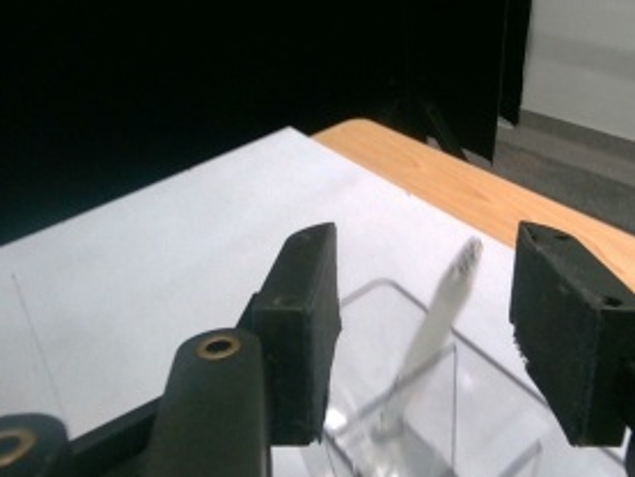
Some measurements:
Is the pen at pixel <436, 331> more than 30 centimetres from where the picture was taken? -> No
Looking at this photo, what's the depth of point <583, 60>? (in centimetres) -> 149.7 centimetres
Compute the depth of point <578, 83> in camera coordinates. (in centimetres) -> 154.9 centimetres
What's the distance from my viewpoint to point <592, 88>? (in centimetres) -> 151.5 centimetres
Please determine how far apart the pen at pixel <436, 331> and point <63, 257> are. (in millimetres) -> 360 millimetres
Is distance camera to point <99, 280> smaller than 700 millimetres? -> Yes
